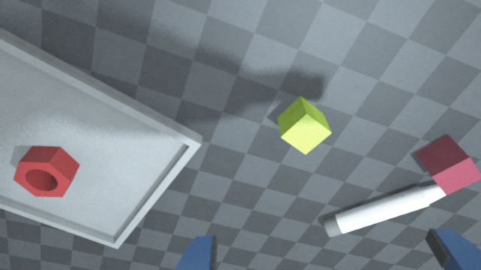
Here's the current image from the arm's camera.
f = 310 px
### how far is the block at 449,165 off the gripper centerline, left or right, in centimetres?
Right: 12.3 centimetres.

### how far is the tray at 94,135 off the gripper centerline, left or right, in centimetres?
Left: 15.4 centimetres.

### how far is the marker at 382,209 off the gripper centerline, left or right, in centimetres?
Right: 9.4 centimetres.

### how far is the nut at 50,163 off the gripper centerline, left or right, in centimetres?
Left: 18.3 centimetres.

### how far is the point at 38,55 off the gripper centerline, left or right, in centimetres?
Left: 17.0 centimetres.

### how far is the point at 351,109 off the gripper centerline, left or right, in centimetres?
Right: 4.9 centimetres.

